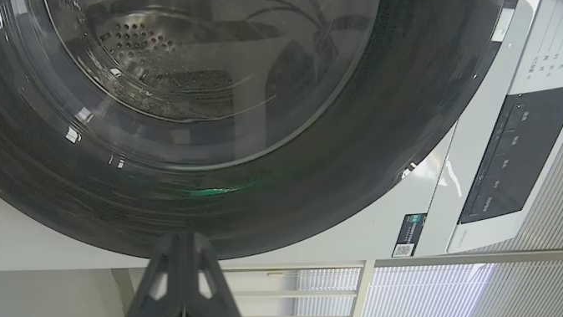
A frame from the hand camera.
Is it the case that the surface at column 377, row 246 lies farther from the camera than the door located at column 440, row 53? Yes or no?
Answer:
yes
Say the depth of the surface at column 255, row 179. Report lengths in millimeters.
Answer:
It's 434 mm away.
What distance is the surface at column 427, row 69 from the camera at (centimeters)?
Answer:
Depth: 36.6 cm.
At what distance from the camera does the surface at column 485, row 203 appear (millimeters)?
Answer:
Maybe 525 mm.
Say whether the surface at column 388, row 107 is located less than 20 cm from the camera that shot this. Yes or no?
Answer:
no
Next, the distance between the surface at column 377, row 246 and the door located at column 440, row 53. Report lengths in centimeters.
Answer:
~25.4 cm
